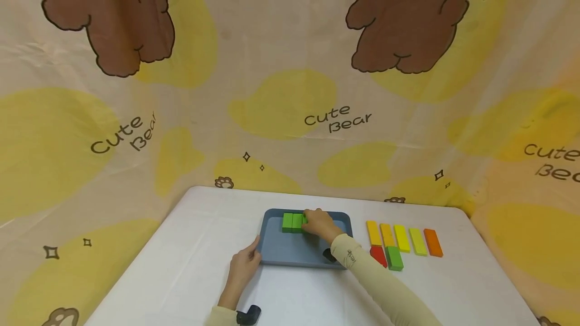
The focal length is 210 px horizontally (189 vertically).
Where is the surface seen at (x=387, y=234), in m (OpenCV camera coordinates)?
(0.291, 0.245, 0.658)

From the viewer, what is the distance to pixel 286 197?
2.651ft

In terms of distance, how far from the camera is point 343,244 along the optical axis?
1.557 feet

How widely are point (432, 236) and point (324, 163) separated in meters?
0.405

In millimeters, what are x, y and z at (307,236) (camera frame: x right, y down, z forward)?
(42, 248, 647)

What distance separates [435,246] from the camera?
0.621 m

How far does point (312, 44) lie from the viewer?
0.482 meters

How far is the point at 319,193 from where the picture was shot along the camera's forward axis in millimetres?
782

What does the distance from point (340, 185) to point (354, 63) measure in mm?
424

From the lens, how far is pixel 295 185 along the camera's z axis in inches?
30.38

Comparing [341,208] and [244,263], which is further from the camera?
[341,208]

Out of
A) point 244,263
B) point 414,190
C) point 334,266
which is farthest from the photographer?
point 414,190

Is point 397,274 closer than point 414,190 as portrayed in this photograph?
Yes

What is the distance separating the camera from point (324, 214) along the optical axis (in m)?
0.585

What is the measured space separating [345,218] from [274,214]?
0.232 meters

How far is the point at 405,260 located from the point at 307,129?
0.492m

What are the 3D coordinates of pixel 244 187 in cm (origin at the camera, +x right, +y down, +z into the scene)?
(-18.8, 10.7, 83.0)

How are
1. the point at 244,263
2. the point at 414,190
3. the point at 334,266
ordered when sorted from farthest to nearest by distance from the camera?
the point at 414,190 → the point at 334,266 → the point at 244,263

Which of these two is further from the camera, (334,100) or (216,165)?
(216,165)

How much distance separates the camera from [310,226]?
1.852 ft

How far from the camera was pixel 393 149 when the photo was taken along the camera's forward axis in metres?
0.642

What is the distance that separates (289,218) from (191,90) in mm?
503

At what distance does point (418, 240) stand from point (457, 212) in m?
0.231
